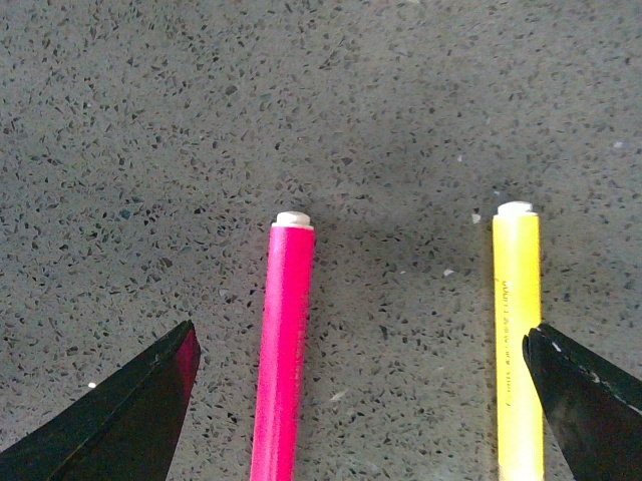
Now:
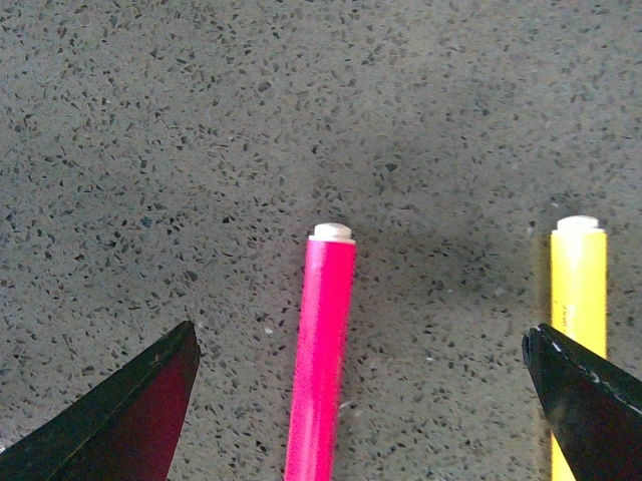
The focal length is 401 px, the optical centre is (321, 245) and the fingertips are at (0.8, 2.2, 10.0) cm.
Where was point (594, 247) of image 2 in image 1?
[527, 228]
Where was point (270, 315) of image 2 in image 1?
[239, 297]
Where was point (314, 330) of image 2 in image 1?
[278, 310]
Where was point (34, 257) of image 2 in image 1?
[22, 247]
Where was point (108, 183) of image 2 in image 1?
[90, 179]
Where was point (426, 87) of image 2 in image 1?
[378, 89]
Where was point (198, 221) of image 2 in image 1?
[172, 213]
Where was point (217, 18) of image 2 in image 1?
[187, 29]
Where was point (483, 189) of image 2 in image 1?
[431, 180]
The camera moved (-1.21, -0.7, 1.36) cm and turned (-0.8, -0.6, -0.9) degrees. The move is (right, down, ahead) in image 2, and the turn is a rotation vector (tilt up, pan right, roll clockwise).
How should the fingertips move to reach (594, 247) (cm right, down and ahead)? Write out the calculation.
Same point in image 1: (527, 228)
Lens distortion: small
Corrected for the turn = (527, 228) rotated by (0.8, 0.6, 0.9) degrees = (533, 226)
Shift in x = 533 - 594 = -61 px
Pixels from centre = 533 - 321 = 212 px
Depth = (focal length * move right - pixels from centre * move ahead) / shift = (401 * (-1.21) - 212 * 1.36) / (-61) = (-485.21 - 288.32) / (-61) = -773.53 / (-61) = 12.7 cm
Right of the camera = (x - centre x) * depth / focal length = (594 - 321) * 12.7 / 401 = 8.6 cm
Down from the camera = (y - centre y) * depth / focal length = (247 - 245) * 12.7 / 401 = 0.1 cm
From the fingertips = (right, down, depth) - fingertips = (8.6, 0.1, 12.7) - (0.8, 2.2, 10.0) = (7.8, -2.1, 2.7) cm
Would the fingertips close on that exact spot? no
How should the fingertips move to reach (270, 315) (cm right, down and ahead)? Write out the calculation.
Same point in image 1: (239, 297)
Lens distortion: small
Corrected for the turn = (239, 297) rotated by (0.8, 0.6, 0.9) degrees = (243, 290)
Shift in x = 243 - 270 = -27 px
Pixels from centre = 243 - 321 = -78 px
Depth = (focal length * move right - pixels from centre * move ahead) / shift = (401 * (-1.21) - (-78) * 1.36) / (-27) = (-485.21 - (-106.08)) / (-27) = -379.13 / (-27) = 14.0 cm
Right of the camera = (x - centre x) * depth / focal length = (270 - 321) * 14.0 / 401 = -1.8 cm
Down from the camera = (y - centre y) * depth / focal length = (315 - 245) * 14.0 / 401 = 2.4 cm
From the fingertips = (right, down, depth) - fingertips = (-1.8, 2.4, 14.0) - (0.8, 2.2, 10.0) = (-2.6, 0.2, 4.0) cm
Would the fingertips close on that exact spot? no
